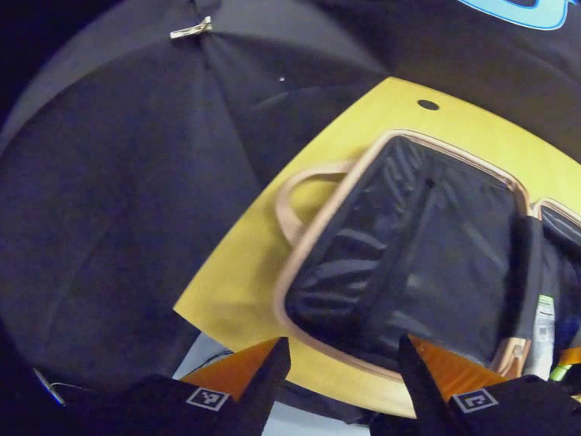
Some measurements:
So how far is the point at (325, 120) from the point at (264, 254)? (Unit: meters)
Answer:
0.555 m
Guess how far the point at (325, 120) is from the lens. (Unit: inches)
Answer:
26.9 in
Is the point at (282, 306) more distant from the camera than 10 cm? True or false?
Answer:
true
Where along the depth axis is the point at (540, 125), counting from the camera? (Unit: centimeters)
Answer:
33.2 cm
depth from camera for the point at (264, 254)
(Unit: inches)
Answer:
12.1 in
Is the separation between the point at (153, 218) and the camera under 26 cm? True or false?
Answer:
false
